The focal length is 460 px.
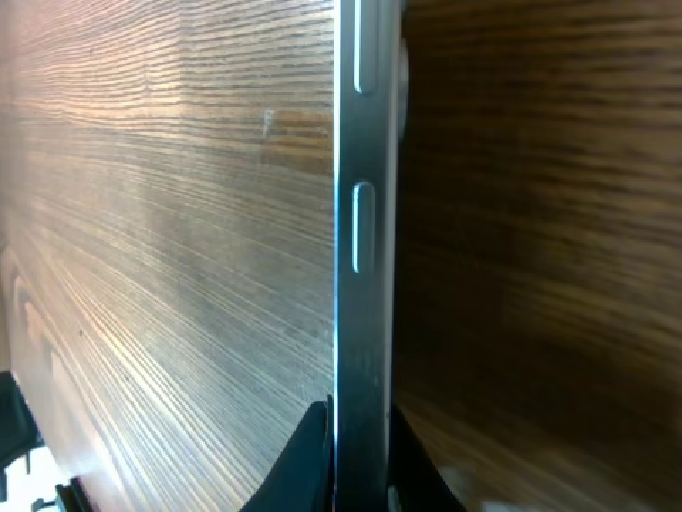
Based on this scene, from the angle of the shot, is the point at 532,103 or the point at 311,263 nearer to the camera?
the point at 532,103

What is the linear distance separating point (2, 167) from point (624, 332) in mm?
685

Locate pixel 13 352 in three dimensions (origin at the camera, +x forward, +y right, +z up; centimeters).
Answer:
(71.7, -49.9, -14.6)

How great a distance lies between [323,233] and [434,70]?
5.6 cm

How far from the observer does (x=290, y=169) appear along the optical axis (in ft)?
0.477

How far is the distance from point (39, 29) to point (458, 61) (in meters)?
0.388

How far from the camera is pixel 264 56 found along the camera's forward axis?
0.487 feet

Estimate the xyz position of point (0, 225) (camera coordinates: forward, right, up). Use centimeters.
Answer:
(63.5, -46.0, 4.1)

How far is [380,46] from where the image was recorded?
59 millimetres

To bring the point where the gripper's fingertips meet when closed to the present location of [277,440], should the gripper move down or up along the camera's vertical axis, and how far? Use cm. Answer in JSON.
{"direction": "down", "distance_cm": 3.3}

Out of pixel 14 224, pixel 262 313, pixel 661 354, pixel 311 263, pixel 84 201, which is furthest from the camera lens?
pixel 14 224

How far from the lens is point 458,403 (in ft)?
0.356

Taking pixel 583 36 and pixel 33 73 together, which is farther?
pixel 33 73

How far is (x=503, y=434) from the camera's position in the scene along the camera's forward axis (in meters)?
0.100

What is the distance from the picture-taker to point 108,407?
342 millimetres

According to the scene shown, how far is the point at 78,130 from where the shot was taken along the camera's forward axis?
31.0 centimetres

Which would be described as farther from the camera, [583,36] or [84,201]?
[84,201]

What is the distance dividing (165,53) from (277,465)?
191mm

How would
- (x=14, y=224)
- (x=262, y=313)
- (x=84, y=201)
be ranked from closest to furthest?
1. (x=262, y=313)
2. (x=84, y=201)
3. (x=14, y=224)

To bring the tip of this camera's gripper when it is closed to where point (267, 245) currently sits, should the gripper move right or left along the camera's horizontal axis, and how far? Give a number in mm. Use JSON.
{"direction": "left", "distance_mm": 28}

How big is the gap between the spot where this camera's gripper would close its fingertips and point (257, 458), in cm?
10.7

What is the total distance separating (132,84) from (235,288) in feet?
0.419

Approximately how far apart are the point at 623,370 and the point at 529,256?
0.026 m

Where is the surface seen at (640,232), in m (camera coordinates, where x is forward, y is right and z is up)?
(0.076, 0.051, 0.004)

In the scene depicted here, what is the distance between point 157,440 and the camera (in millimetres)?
270

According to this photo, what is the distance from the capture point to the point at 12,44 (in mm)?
440

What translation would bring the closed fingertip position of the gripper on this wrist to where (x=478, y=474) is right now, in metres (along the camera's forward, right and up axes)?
(0.012, 0.029, -0.017)
